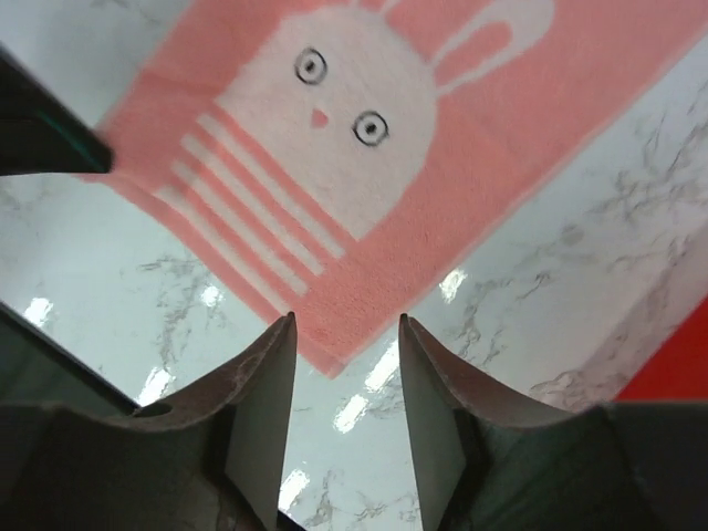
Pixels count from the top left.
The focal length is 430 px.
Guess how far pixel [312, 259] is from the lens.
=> 0.286 meters.
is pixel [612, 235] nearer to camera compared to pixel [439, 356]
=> Nope.
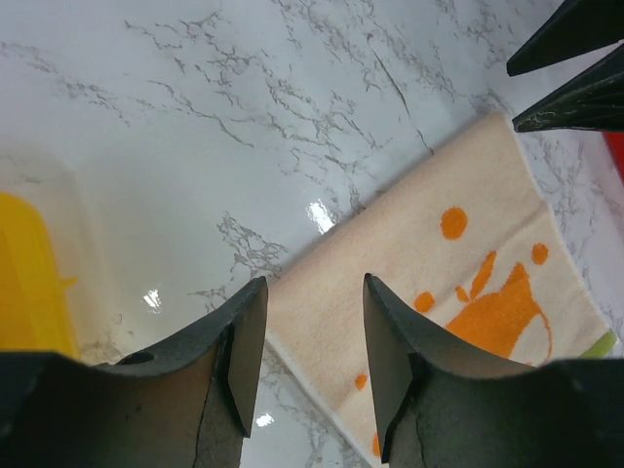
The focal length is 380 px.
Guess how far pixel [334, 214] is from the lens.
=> 0.267 meters.
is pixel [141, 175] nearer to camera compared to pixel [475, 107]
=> Yep.
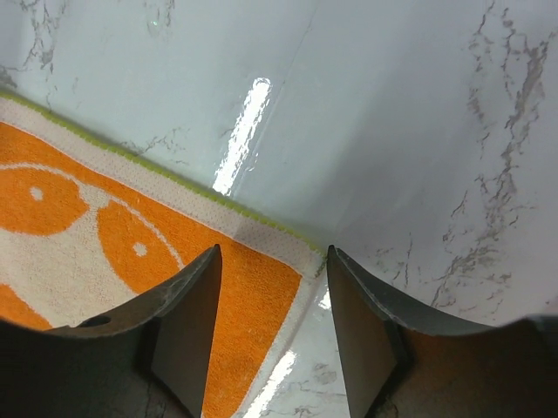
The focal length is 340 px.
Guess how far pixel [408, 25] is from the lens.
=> 0.119 meters.
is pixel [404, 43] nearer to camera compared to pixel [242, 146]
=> Yep.
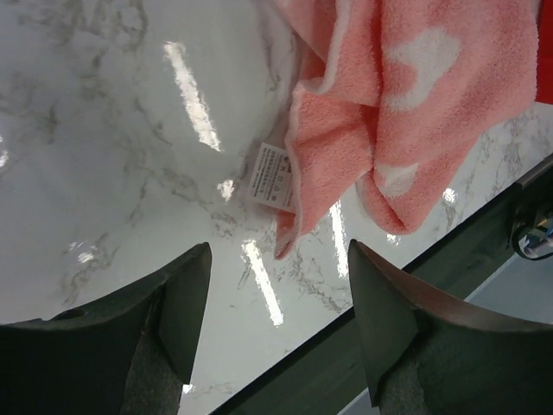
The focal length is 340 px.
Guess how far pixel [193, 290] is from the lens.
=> 0.119 meters.
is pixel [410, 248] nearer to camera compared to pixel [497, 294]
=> Yep.
